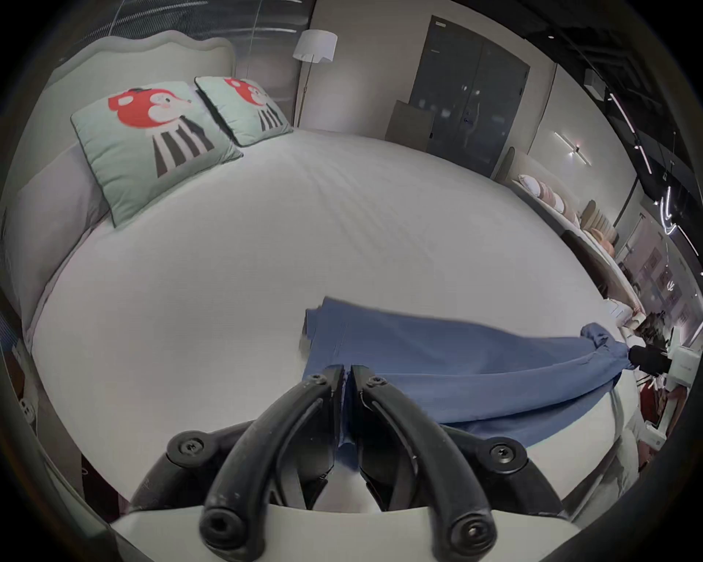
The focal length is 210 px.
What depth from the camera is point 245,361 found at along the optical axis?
0.479 ft

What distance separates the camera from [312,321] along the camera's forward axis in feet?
0.589

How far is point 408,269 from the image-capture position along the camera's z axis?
0.855 feet

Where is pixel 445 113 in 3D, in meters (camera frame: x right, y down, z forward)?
(1.171, -2.086, 1.879)

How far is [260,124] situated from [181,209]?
609 mm

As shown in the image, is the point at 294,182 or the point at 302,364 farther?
the point at 294,182

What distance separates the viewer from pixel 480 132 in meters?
1.942

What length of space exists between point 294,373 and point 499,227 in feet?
1.897

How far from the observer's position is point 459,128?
198.2cm

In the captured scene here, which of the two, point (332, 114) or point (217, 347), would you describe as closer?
point (217, 347)

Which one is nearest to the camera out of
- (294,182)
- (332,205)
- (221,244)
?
(221,244)

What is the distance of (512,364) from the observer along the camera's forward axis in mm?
166

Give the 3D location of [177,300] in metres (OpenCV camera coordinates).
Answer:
(-0.179, 0.021, 0.164)

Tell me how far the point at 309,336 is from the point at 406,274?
14.3cm

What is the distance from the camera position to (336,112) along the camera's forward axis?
1979mm

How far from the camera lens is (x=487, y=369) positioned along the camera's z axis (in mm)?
161

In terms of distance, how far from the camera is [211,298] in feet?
0.580

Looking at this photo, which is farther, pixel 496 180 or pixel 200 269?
pixel 496 180

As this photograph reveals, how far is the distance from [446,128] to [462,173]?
1926 mm

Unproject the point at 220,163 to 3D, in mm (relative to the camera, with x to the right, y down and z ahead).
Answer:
(-353, -316, 429)

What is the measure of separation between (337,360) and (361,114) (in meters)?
2.767

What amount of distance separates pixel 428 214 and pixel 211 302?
1.293 ft

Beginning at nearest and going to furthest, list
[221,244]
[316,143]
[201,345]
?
[201,345] < [221,244] < [316,143]
